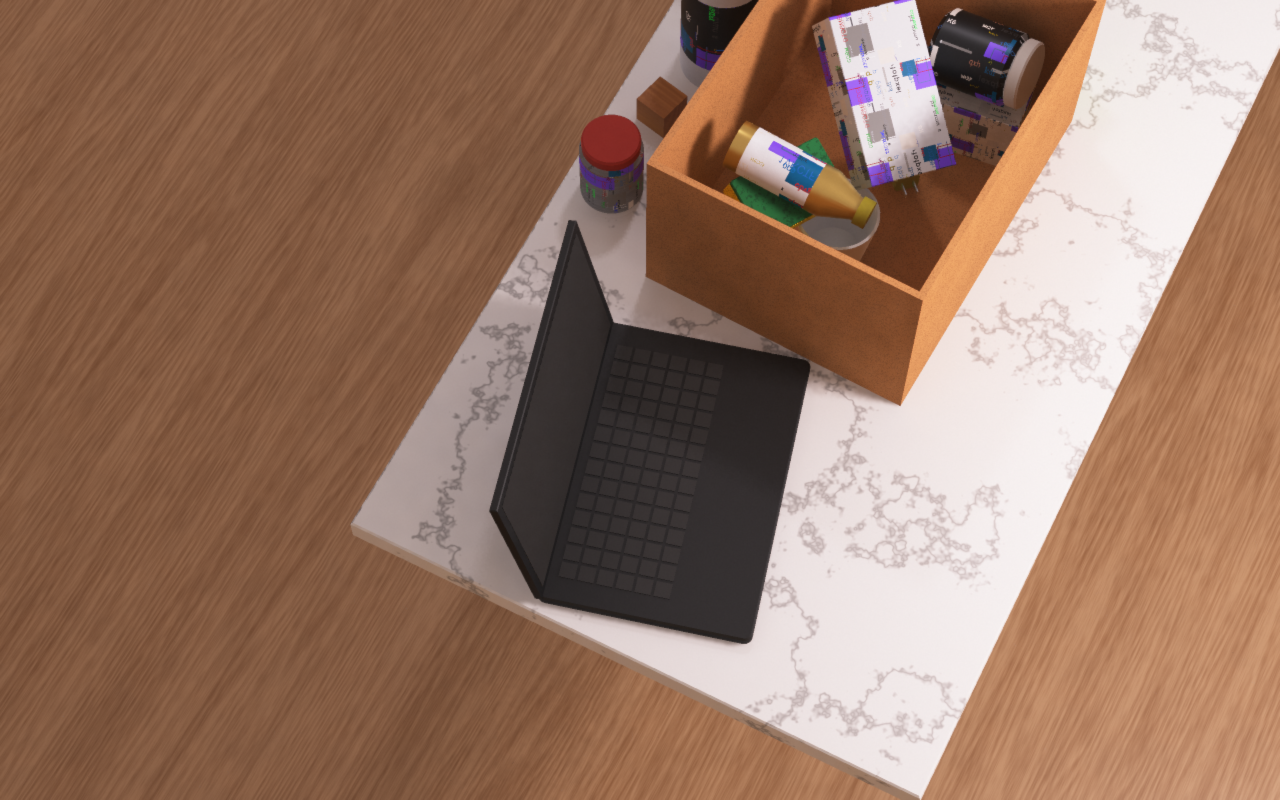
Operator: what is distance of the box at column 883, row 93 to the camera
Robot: 2.48m.
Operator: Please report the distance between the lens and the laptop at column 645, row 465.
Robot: 2.46m.
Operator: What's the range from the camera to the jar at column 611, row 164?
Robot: 2.53m.
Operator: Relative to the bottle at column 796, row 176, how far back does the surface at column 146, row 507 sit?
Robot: 0.70m.
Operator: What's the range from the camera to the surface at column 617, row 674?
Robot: 3.04m.
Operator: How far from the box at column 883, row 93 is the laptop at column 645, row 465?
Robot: 0.44m.
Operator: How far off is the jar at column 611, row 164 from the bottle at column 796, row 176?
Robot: 0.21m.
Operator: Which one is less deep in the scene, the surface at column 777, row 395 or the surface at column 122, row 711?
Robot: The surface at column 777, row 395.
